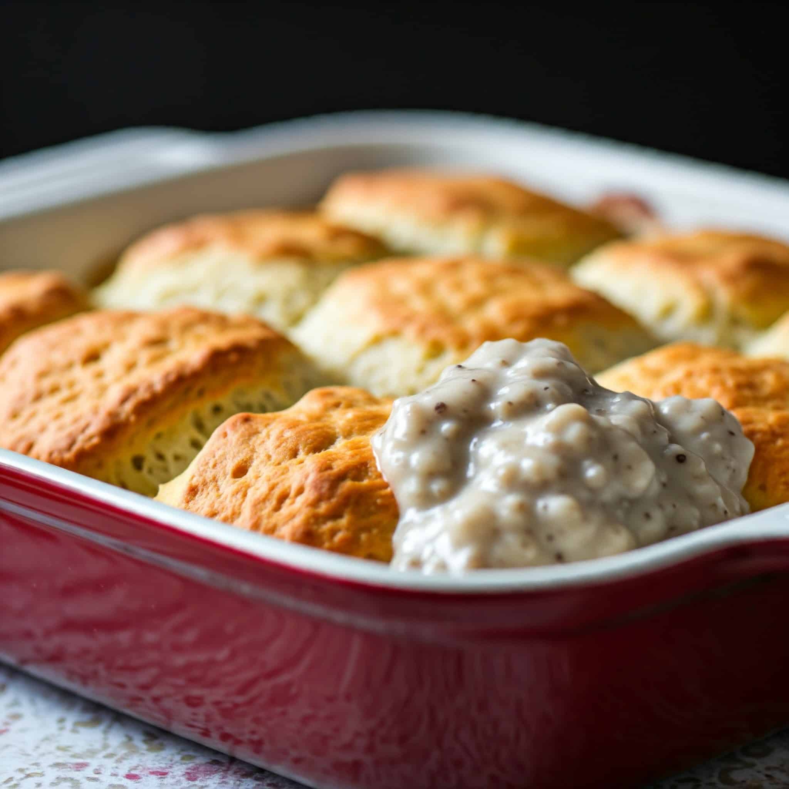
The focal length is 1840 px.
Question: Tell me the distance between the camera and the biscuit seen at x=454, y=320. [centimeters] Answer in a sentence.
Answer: The distance between the lens and the biscuit seen at x=454, y=320 is 39.0 cm.

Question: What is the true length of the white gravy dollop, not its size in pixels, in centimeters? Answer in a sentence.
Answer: Taking its longest dimension, the white gravy dollop measures about 6.1 cm.

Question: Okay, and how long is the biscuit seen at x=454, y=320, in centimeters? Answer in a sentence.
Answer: In the real world, the longest dimension of the biscuit seen at x=454, y=320 is about 7.3 cm.

